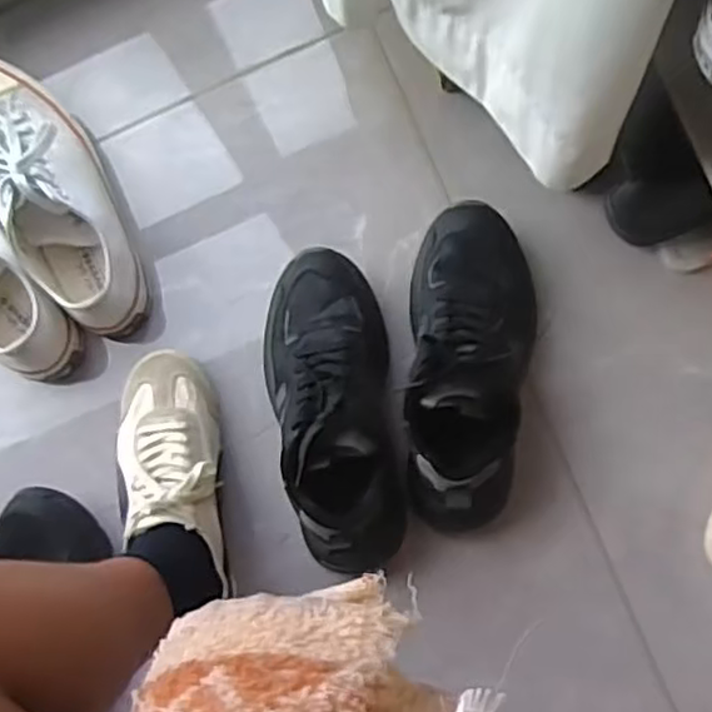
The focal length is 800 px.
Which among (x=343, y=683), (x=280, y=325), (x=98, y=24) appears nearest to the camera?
(x=343, y=683)

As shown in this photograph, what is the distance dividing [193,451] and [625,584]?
43.4 centimetres

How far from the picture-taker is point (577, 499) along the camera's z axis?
2.520ft

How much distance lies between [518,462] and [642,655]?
8.76 inches

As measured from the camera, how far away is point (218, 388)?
0.817 m

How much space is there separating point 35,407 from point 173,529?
0.268 meters

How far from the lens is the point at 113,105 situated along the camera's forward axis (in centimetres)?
91.1

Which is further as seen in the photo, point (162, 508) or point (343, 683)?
point (162, 508)

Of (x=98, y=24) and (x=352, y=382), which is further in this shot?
(x=98, y=24)

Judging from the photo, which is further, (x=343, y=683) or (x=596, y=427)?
(x=596, y=427)

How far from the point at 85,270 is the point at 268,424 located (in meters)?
0.245

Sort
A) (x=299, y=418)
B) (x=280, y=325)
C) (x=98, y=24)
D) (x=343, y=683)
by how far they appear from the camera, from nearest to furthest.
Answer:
(x=343, y=683) < (x=299, y=418) < (x=280, y=325) < (x=98, y=24)

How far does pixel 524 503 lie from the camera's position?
0.769 meters

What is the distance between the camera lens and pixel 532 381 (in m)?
0.782

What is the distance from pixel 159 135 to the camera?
86.5cm

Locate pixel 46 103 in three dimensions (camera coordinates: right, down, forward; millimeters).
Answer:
(-309, -250, 865)

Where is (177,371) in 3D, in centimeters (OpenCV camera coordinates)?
(-17.3, 1.6, 79.4)

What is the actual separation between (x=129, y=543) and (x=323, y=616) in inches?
22.71

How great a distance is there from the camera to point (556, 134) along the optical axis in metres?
0.609

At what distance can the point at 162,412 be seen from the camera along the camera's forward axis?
77.4 centimetres

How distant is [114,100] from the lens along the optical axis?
0.912m

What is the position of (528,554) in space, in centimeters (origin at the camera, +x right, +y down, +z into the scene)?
(17.0, 19.6, 76.5)

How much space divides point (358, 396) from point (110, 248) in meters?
0.292
